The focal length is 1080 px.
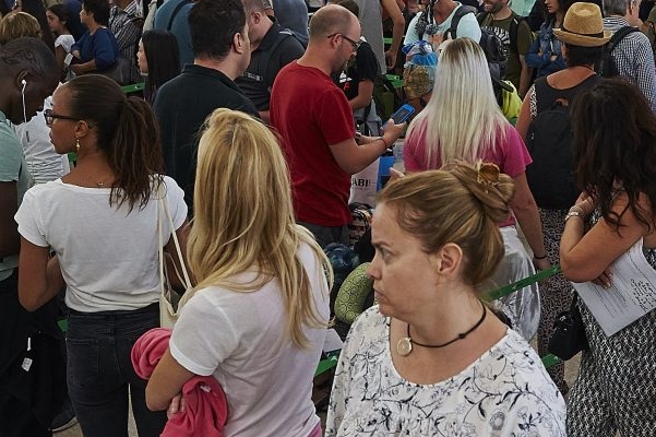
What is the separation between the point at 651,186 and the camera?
339 cm

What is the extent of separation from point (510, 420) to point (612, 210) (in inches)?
67.9

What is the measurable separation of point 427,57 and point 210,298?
4430 mm

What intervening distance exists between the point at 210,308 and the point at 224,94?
228 cm

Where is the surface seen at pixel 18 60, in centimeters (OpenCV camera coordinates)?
(-112, -57, 418)

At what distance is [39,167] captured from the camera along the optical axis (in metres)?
5.32

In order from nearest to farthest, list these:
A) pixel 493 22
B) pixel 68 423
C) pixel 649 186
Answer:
pixel 649 186, pixel 68 423, pixel 493 22

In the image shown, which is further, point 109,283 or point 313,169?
point 313,169

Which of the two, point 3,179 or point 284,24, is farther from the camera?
point 284,24

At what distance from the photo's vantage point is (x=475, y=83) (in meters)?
4.34

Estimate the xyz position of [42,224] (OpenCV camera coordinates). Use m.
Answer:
(-0.86, 0.02, 3.45)

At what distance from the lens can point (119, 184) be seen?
11.4ft

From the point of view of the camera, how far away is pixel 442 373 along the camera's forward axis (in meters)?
1.90

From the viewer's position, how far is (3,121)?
397 cm

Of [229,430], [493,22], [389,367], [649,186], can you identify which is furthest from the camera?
[493,22]

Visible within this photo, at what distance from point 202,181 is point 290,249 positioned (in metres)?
0.28

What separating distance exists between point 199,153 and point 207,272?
31 cm

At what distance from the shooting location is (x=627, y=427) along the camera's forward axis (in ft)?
11.9

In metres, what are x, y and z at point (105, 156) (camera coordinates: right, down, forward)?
(-0.67, -0.19, 3.45)

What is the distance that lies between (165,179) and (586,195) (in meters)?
1.39

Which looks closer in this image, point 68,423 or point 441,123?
point 441,123

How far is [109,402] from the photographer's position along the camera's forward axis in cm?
375

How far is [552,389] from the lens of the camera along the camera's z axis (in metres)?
1.90
